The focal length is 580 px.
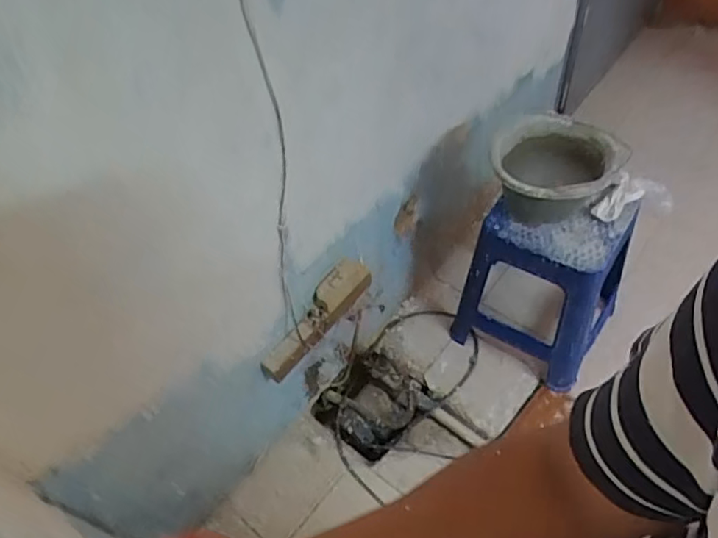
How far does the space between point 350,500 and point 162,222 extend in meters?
0.865

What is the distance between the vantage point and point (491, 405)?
1.563 meters

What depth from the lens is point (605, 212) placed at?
4.366 feet

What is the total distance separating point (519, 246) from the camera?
1.281 meters

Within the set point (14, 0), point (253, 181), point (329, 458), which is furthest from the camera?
point (329, 458)

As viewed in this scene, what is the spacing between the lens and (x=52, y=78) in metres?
0.638

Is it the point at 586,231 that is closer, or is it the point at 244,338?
the point at 244,338

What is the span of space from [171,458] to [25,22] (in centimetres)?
86.2

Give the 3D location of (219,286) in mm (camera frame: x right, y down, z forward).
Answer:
(-255, 32, 1058)

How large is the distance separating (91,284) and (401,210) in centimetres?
77.5

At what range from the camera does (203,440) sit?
1.202 metres

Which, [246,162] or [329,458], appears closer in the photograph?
[246,162]

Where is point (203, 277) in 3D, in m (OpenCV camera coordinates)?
(-0.278, 0.015, 1.033)

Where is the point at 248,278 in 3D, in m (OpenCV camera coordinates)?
(-0.208, 0.017, 1.088)

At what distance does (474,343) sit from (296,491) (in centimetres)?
60.4

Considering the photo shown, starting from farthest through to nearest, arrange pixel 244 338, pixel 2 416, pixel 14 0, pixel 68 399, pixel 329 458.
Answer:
pixel 329 458
pixel 244 338
pixel 68 399
pixel 2 416
pixel 14 0

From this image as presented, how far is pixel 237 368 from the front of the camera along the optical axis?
1151 millimetres

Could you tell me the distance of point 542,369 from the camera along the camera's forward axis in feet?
4.978

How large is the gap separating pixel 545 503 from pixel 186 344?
2.545 feet

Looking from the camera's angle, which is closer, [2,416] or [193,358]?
[2,416]

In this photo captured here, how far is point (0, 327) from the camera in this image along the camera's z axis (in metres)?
0.739

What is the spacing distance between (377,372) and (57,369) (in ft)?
2.898

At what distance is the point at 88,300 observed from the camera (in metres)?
0.862
